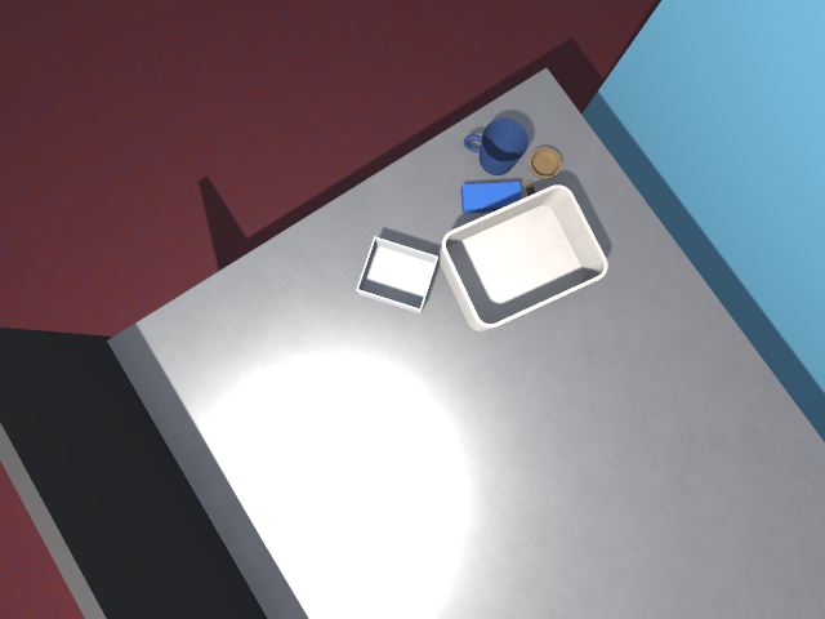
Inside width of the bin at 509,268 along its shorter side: 16.7 cm
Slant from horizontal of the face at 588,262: 90°
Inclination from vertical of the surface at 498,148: 88°
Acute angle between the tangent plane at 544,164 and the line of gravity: 89°
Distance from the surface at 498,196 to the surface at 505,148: 11.0 cm
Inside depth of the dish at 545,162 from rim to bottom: 1.4 cm
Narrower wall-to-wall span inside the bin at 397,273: 9.6 cm
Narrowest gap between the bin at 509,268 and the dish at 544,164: 4.2 cm
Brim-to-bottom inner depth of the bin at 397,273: 4.7 cm
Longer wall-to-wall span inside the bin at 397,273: 11.4 cm
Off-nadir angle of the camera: 7°
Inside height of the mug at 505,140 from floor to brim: 6.8 cm
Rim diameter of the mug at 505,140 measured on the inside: 8.2 cm
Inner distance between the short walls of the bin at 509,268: 23.3 cm
